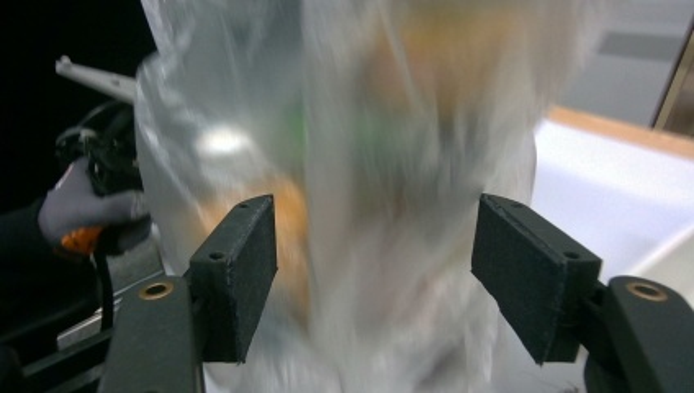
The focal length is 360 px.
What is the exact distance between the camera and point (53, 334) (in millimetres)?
303

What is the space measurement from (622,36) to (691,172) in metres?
1.124

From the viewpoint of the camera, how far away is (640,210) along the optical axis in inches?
12.51

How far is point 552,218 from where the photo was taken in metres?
0.324

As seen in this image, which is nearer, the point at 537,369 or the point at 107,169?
the point at 537,369

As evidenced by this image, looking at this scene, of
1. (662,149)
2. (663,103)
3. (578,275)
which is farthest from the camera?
(663,103)

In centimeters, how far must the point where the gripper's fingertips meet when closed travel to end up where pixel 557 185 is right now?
32.6

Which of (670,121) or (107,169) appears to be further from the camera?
(670,121)

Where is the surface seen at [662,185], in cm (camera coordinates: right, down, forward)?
(30.6, -1.0, 34.2)

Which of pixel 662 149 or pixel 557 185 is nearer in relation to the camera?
pixel 557 185

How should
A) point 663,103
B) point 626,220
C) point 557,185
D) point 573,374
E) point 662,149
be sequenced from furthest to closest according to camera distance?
point 663,103 > point 662,149 > point 557,185 > point 626,220 > point 573,374

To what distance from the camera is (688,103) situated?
122.1cm

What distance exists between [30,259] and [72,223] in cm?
6.6

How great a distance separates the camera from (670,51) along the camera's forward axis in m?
1.101

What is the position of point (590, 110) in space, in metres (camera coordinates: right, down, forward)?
(0.931, -0.327, 1.348)

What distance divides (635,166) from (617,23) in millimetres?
1130

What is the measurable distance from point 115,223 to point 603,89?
5.110ft

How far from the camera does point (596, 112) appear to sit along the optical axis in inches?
52.50

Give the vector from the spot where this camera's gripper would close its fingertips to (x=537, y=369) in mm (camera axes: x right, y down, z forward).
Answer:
(109, 100, 104)

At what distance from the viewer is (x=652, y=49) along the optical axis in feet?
3.705

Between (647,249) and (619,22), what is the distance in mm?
1263

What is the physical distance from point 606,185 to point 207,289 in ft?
1.323

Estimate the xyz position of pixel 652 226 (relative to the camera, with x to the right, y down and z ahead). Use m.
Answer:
(0.260, 0.026, 0.300)

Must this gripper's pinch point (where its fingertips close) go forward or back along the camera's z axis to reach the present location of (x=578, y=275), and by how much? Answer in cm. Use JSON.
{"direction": "back", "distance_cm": 4.1}

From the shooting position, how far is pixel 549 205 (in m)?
0.340

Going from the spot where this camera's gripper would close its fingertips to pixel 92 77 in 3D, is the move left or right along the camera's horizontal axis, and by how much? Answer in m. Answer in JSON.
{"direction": "left", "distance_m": 0.217}

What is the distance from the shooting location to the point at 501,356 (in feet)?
0.747
